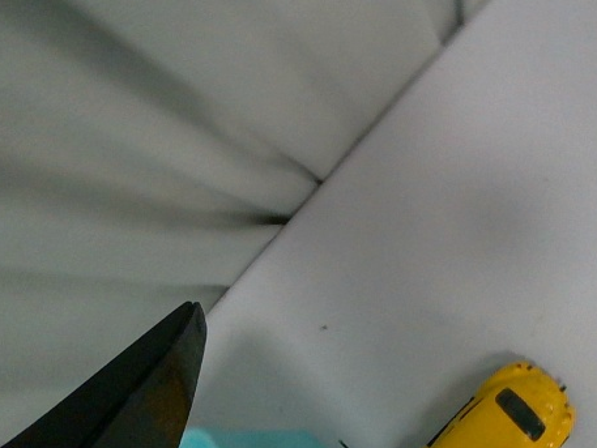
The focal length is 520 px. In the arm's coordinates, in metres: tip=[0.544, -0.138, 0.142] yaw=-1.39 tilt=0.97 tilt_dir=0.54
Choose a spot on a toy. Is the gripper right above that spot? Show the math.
Toy: at (491, 440)
Where the gripper would land: (543, 361)
Error right in the image ~ -0.022 m
Error up in the image ~ -0.038 m
Image right, in the arm's axes = (cos(yaw), sin(yaw)) = (cos(-1.39), sin(-1.39)) = (0.180, -0.984)
Image up, in the arm's axes = (-sin(yaw), cos(yaw)) = (0.984, 0.180)
Move = error right * image right + error up * image up = -0.022 * (0.180, -0.984) + (-0.038) * (0.984, 0.180) = (-0.041, 0.015) m
Goal = tip + move = (0.544, -0.138) + (-0.041, 0.015) = (0.503, -0.123) m
Distance to move = sqrt((-0.041)**2 + 0.015**2) = 0.044 m
Lined up (within 0.02 m)? 0.044 >= 0.02, so no
